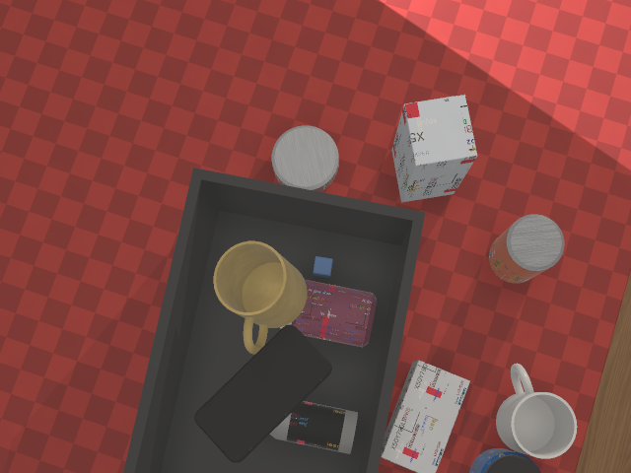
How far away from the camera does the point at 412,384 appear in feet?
3.45

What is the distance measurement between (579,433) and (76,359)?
2.067 feet

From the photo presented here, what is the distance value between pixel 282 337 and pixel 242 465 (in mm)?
199

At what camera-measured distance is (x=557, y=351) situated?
1.13m

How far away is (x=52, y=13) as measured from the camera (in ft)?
3.99

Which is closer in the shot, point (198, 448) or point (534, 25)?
point (198, 448)

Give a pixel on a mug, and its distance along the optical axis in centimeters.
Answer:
(257, 287), 108.4 centimeters

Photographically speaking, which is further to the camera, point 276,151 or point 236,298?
point 276,151

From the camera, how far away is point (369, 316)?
1.07 meters

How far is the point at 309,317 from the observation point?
107.3 cm

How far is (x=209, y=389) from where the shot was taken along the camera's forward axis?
1.12 metres

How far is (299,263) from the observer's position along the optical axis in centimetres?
115.0

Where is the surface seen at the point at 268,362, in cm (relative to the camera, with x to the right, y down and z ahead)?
(-5.2, 14.0, 100.9)

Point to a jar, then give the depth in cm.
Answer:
(336,313), 107.1 cm

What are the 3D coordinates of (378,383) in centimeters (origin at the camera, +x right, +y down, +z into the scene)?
(7.2, 17.1, 104.8)

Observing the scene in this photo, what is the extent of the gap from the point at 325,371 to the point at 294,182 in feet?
0.85

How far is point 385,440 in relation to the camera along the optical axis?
105.7cm

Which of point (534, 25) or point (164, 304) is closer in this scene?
point (164, 304)

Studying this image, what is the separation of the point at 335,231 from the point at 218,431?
29.6cm
